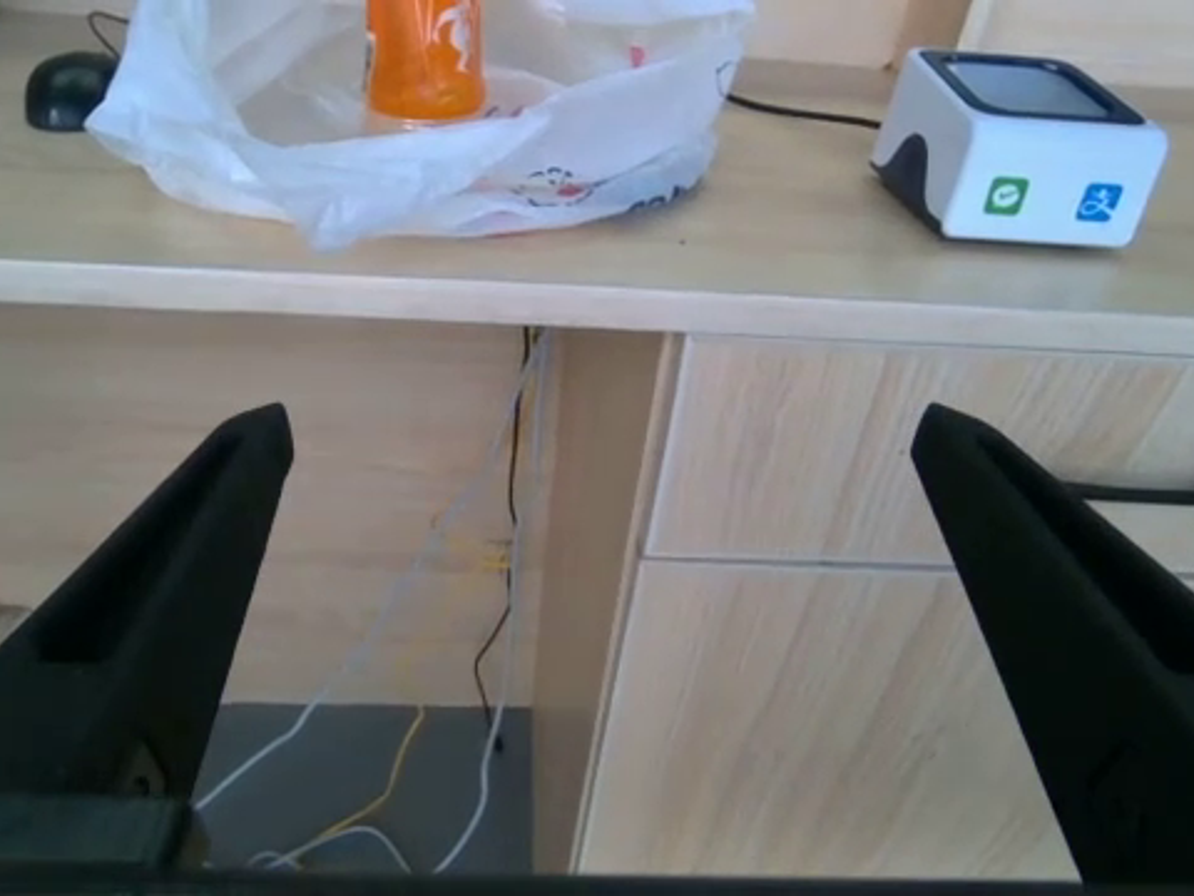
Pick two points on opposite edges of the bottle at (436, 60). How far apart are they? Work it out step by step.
True size ≈ 6.1 cm
Edge pixels: (369, 60), (481, 60)
Size in the image = 481 − 369 = 112 px
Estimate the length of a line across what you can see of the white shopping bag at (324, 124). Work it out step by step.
True size ≈ 28.9 cm
Edge pixels: (88, 124), (712, 124)
Size in the image = 712 − 88 = 624 px
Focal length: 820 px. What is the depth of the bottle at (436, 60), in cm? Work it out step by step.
Distance = focal length × true size ÷ size in the image = 820 × 6.1 ÷ 112 = 44.7 cm
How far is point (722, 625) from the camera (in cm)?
46.7
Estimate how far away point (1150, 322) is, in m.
0.348
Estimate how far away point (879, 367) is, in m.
0.360
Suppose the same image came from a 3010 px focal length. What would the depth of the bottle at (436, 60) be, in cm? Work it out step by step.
Distance = focal length × true size ÷ size in the image = 3010 × 6.1 ÷ 112 = 163.9 cm
